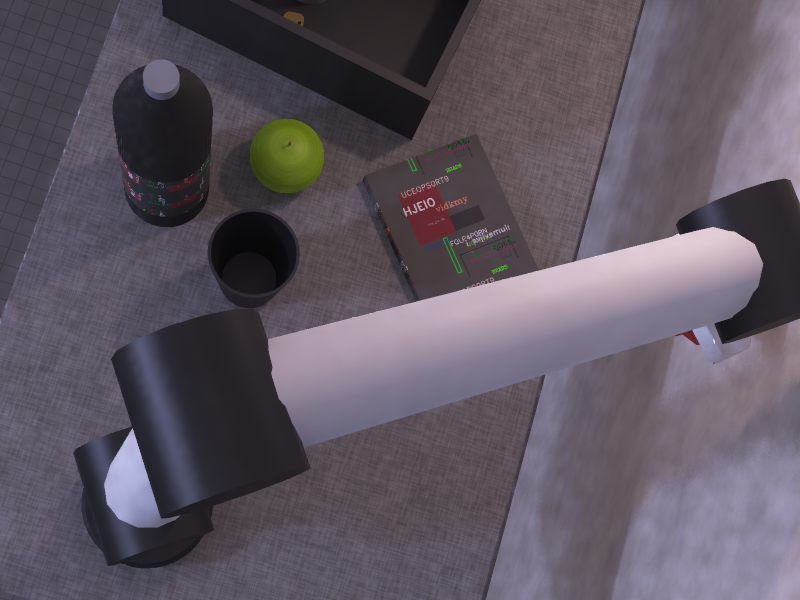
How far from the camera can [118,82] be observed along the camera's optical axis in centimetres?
145.4

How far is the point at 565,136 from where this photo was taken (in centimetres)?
151.7

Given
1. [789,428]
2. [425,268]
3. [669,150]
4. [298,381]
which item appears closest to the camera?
[298,381]

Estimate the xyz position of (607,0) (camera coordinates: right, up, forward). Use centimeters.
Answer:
(23.7, 34.2, 156.1)

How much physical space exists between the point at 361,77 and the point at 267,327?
0.28m

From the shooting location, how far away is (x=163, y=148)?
1.20 meters

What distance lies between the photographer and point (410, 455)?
1414 mm

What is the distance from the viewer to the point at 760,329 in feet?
3.58

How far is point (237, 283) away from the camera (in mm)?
1422

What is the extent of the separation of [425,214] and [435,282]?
7.5 centimetres

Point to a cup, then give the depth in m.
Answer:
(253, 256), 1.431 m

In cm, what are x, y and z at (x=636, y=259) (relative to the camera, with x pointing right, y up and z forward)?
(17.4, 3.0, 101.0)

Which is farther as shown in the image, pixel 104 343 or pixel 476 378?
pixel 104 343

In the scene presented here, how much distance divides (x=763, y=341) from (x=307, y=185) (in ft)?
1.59

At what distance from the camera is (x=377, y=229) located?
4.795 feet

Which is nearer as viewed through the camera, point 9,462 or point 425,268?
point 9,462

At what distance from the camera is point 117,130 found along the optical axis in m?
1.21

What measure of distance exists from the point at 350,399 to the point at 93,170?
2.166 feet
